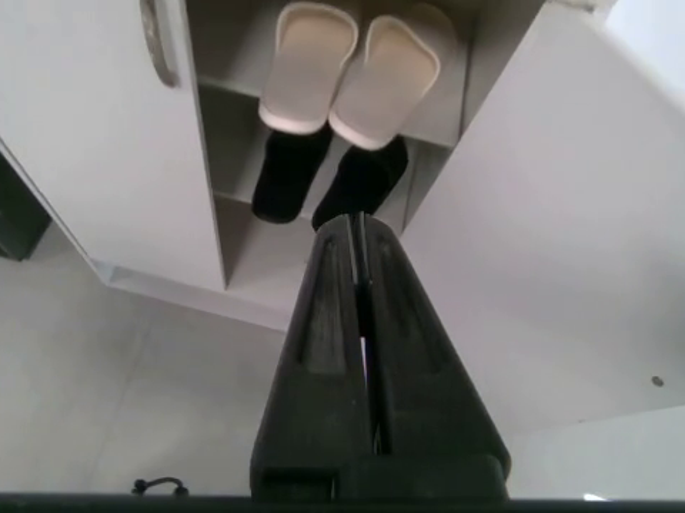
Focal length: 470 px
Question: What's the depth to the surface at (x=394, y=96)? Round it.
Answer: Estimated at 0.54 metres.

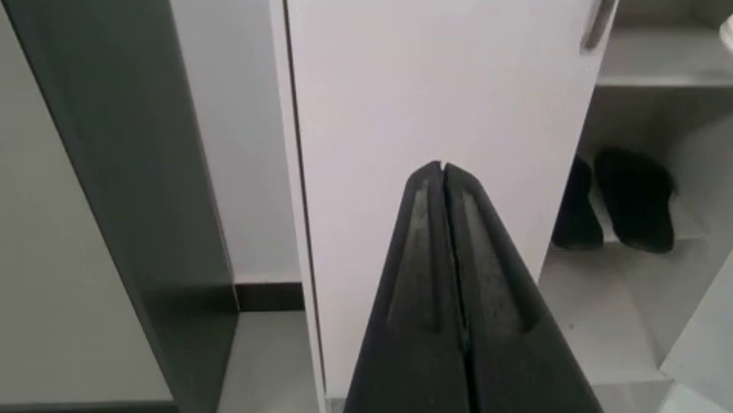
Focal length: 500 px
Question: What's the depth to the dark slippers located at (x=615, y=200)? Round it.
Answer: Estimated at 0.66 metres.

